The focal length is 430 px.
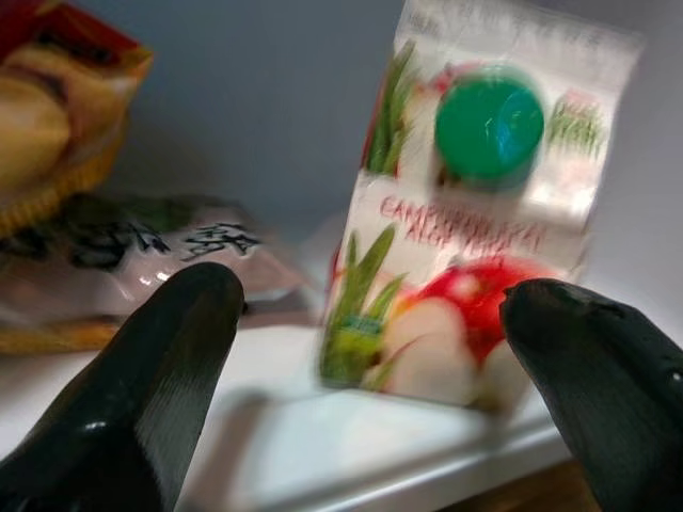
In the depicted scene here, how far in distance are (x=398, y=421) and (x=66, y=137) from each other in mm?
132

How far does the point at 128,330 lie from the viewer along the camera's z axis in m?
0.068

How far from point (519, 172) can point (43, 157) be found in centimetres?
14.0

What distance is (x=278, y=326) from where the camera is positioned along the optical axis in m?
0.166

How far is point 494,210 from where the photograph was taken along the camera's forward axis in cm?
14.4

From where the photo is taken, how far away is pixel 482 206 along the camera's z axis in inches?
5.66

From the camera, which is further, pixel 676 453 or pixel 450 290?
pixel 450 290

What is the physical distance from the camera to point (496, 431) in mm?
146

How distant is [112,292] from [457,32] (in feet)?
0.436

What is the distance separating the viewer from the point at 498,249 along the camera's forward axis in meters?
0.146

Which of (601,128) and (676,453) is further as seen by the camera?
(601,128)

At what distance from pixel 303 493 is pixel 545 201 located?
11.6 centimetres

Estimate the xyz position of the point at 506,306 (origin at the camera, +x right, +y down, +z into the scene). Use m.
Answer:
(0.039, 0.012, 0.101)

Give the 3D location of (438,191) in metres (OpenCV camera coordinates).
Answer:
(0.032, -0.021, 0.142)

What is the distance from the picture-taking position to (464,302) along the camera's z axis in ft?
0.471

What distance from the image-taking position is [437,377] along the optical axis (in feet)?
0.491

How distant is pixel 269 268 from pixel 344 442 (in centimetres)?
7.4

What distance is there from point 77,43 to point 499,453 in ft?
0.615

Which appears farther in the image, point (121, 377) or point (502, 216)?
point (502, 216)

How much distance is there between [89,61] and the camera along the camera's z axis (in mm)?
132

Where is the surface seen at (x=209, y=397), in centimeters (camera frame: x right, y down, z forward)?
(-2.6, 2.9, 8.7)
